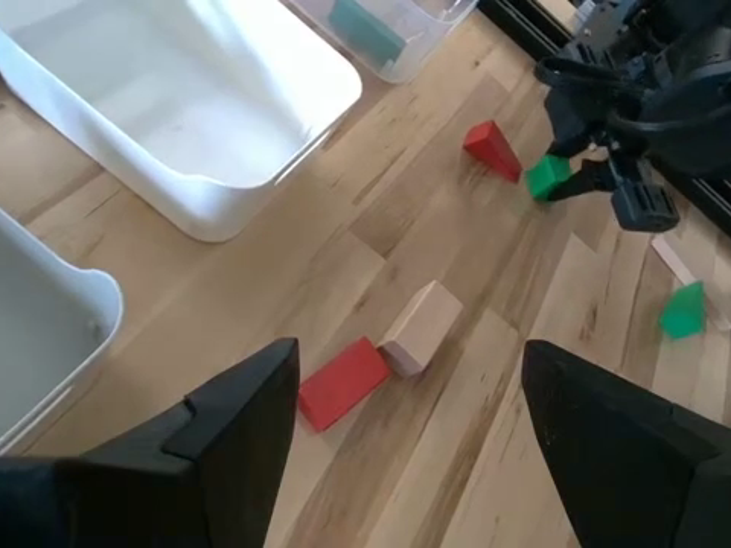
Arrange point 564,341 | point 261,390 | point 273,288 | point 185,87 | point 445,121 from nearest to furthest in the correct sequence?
point 261,390
point 273,288
point 185,87
point 564,341
point 445,121

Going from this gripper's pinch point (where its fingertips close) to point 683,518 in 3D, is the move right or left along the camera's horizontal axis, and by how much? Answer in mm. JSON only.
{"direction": "right", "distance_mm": 28}

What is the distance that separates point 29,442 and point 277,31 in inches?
11.21

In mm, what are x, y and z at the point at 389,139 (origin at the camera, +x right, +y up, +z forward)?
(21, 118, 433)

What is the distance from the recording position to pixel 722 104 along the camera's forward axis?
281 millimetres

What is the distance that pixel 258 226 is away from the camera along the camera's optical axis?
0.35 metres

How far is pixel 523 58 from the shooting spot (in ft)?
1.91

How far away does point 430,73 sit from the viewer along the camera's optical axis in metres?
0.50

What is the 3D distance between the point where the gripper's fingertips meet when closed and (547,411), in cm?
2.8

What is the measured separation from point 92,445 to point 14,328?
74 mm

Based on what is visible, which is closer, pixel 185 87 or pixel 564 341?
pixel 185 87

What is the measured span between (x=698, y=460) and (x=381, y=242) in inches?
12.97

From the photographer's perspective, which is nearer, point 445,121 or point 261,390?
point 261,390

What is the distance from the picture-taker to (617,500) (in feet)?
0.24

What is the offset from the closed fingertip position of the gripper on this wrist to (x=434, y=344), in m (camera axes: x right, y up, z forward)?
(0.034, -0.027, 0.219)

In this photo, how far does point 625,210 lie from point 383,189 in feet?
0.62

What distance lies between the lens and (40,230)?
0.29 metres

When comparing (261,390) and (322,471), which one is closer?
(261,390)

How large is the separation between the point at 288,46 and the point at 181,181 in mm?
135

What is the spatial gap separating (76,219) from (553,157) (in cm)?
39.2

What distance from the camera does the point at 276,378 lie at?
0.280ft

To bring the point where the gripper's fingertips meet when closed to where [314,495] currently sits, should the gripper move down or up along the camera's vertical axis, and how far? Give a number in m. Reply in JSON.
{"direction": "down", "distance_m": 0.110}

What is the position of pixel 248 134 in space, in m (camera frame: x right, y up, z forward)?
(-0.086, 0.103, 0.369)

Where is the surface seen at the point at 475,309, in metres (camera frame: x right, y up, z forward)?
(0.089, -0.029, 0.394)

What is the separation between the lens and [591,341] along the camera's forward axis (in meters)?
0.43

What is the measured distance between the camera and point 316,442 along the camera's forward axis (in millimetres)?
301

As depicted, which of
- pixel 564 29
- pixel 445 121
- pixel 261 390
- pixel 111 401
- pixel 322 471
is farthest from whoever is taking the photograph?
pixel 564 29
